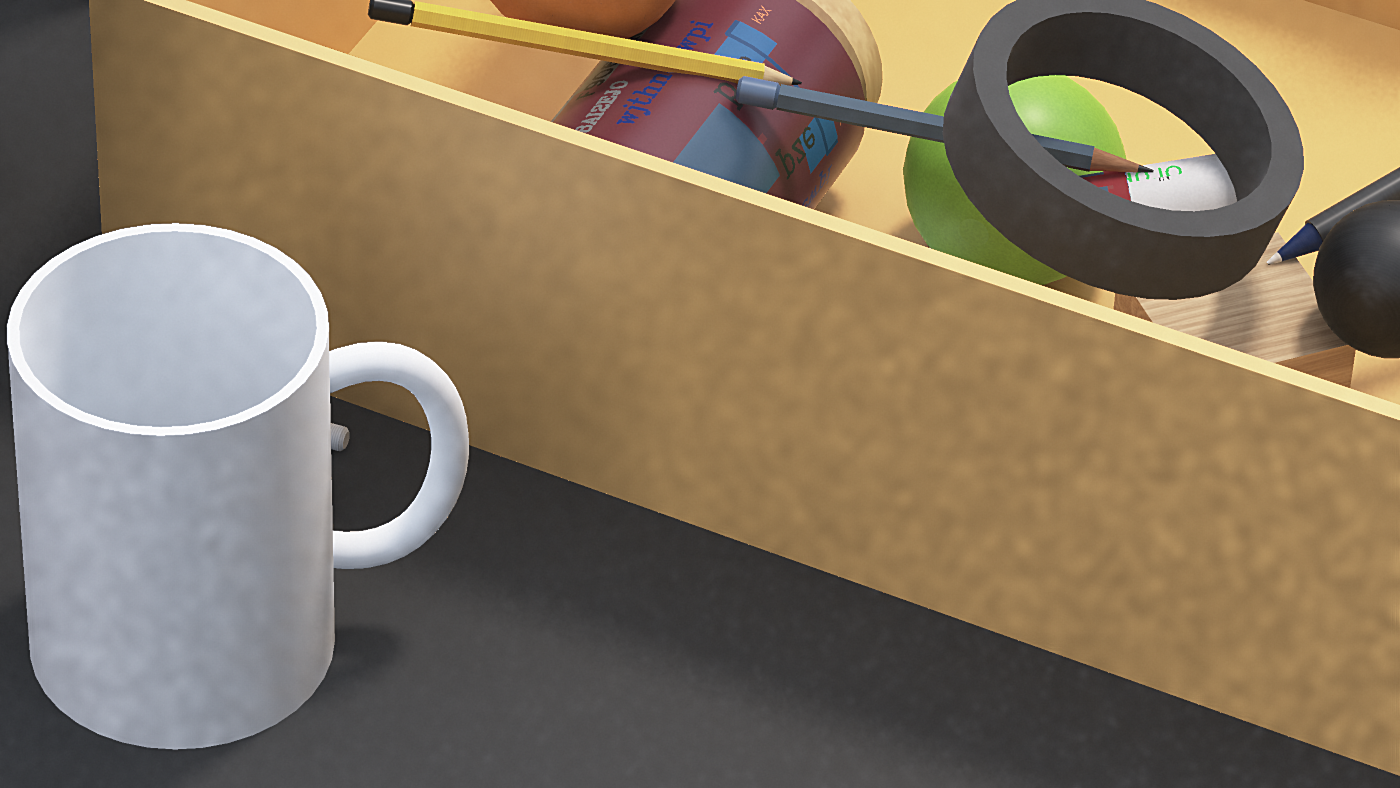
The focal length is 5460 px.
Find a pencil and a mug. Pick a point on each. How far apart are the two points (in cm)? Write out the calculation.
Pencil: at (570, 41), depth ≈ 150.5 cm
Mug: at (199, 517), depth ≈ 137.2 cm
Difference across the image ≈ 15.7 cm
Depth difference = 150.5 - 137.2 = 13.3 cm
Total distance = √(difference across the image² + depth difference²) = √(15.7² + 13.3²) = 20.6 cm
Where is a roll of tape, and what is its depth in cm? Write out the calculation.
Position in the image: (1093, 215)
Opposite edges: (967, 60), (1276, 227)
Span in the image = √((1276 - 967)² + (227 - 60)²) = 351 px
Real span ≈ 9.3 cm
Distance = focal length × real span / span in the image = 5460 × 9.3 / 351 = 144.7 cm
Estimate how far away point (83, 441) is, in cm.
135.9
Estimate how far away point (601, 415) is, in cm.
148.5
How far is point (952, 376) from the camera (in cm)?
141.7
